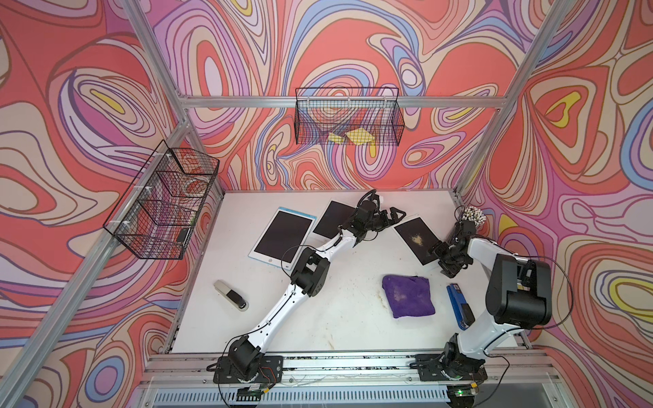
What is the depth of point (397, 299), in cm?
84.6
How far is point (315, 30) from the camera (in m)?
0.78
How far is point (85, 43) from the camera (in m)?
0.58
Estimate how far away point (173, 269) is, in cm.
90.0
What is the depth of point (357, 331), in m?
0.83
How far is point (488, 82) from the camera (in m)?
0.89
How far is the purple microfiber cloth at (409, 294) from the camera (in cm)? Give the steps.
Edge pixels: (387, 296), (431, 292)
Actual size ≈ 15.1 cm
Size in pixels = √((431 − 387)² + (296 − 292)²) = 44 px
Focal length ≈ 250 px
Distance = focal length × actual size / size in pixels = 250 × 15.1 / 44 = 85.8 cm
